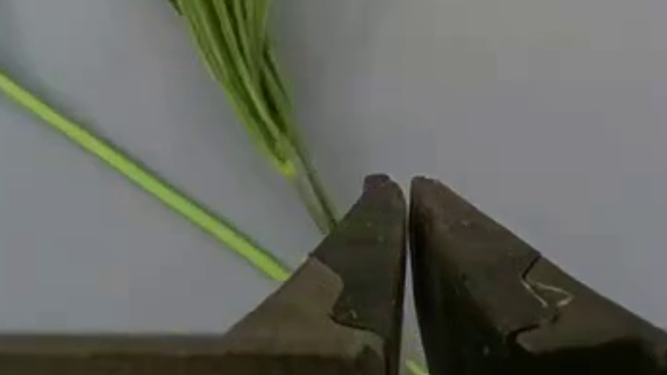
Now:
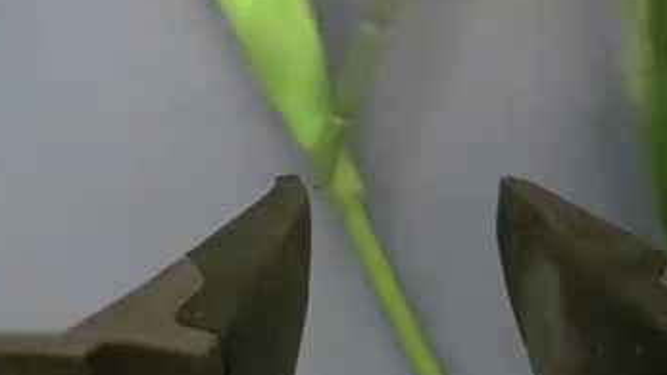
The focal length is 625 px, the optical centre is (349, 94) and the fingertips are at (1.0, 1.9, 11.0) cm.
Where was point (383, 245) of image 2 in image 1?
[29, 89]
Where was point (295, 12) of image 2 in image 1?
out of view
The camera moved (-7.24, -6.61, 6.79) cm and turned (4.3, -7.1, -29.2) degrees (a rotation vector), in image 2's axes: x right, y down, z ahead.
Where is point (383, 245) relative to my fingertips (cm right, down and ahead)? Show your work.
Match in image 1: (29, 89)
Lens distortion: small
With the camera's turn undone = (29, 89) rotated by (-4.3, 7.1, 29.2) degrees = (149, 5)
Parallax in y = 5 - 245 = -240 px
Pixels from centre = 5 - 94 = -89 px
Depth = (focal length · move down - pixels from centre · move ahead) / parallax = (625 · (-6.61) - (-89) · 6.79) / (-240) = (-4131.25 - (-604.31)) / (-240) = -3526.94 / (-240) = 14.7 cm
Right of the camera = (x - centre x) · depth / focal length = (383 - 349) · 14.7 / 625 = 0.8 cm
Down from the camera = (y - centre y) · depth / focal length = (245 - 94) · 14.7 / 625 = 3.6 cm
From the fingertips = (right, down, depth) - fingertips = (0.8, 3.6, 14.7) - (1.0, 1.9, 11.0) = (-0.2, 1.7, 3.7) cm
Between the fingers? no
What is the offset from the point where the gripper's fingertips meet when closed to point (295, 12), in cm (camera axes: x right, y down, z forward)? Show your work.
Match in image 1: out of view, so can't triangulate
Estimated depth ≈ 13.9 cm
Right of the camera = (x - centre x) · depth / focal length = (295 - 349) · 13.9 / 625 = -1.2 cm
Down from the camera = (y - centre y) · depth / focal length = (12 - 94) · 13.9 / 625 = -1.8 cm
From the fingertips = (right, down, depth) - fingertips = (-1.2, -1.8, 13.9) - (1.0, 1.9, 11.0) = (-2.2, -3.7, 2.9) cm
Between the fingers? no
